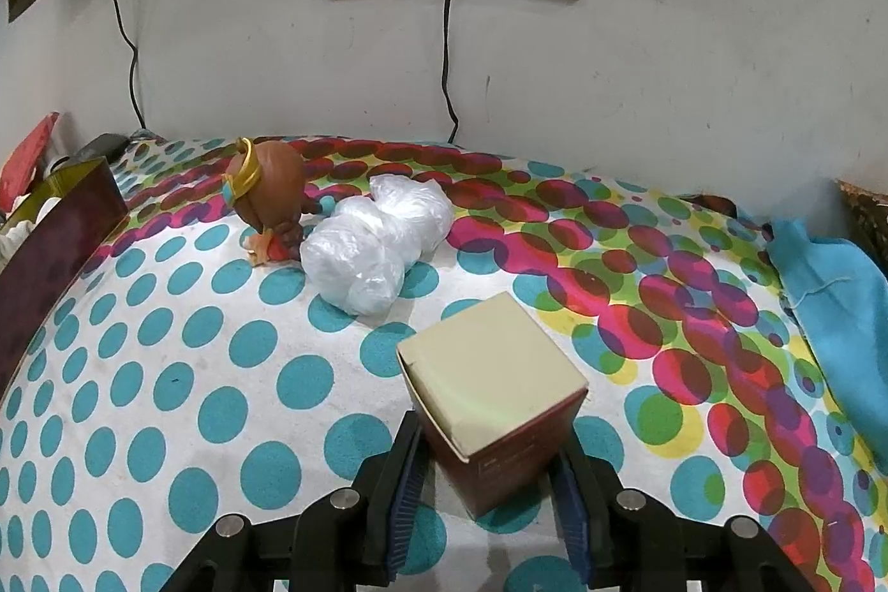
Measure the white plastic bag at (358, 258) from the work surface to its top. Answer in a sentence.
It's 35 millimetres tall.
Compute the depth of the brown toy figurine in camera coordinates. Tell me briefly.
Roughly 137 millimetres from the viewpoint.
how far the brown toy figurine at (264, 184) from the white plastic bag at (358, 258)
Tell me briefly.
roughly 56 millimetres
